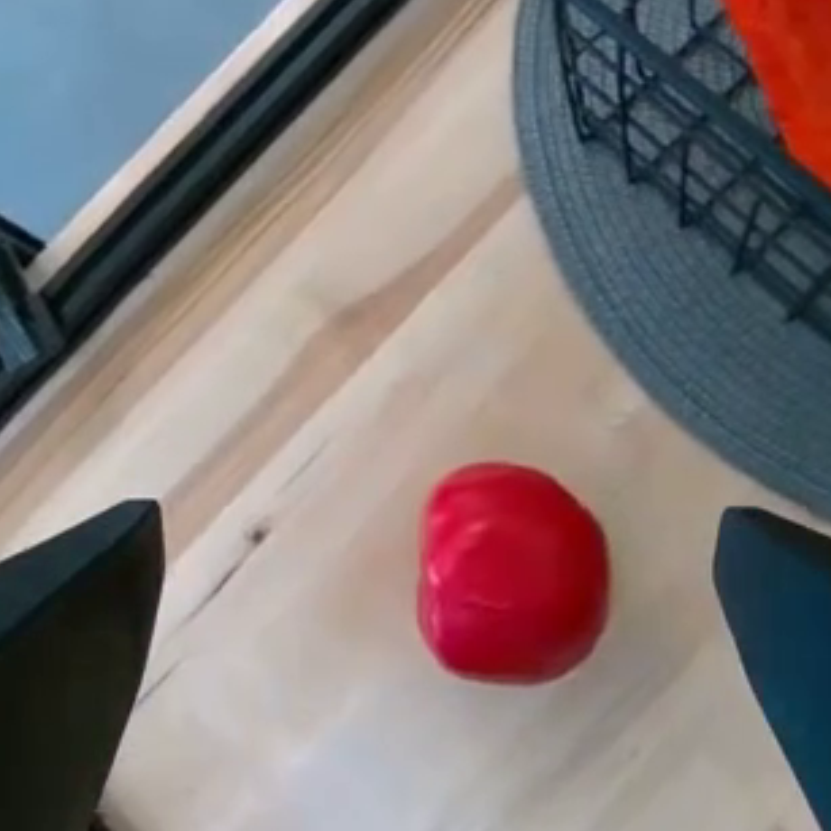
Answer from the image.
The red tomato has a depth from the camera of 260 millimetres.
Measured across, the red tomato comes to 58 millimetres.
